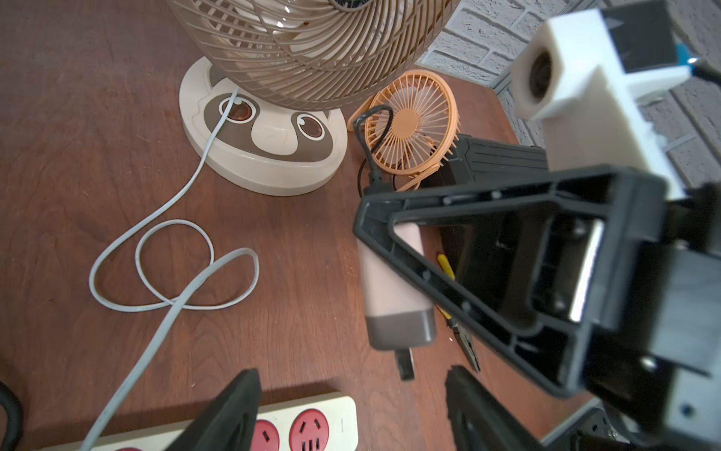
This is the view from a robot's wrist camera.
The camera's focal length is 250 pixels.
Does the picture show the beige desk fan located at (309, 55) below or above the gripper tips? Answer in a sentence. The beige desk fan located at (309, 55) appears above the gripper tips in the picture.
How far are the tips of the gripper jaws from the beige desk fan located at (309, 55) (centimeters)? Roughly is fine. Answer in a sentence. From the fingertips, the distance to the beige desk fan located at (309, 55) comes to 21 centimeters.
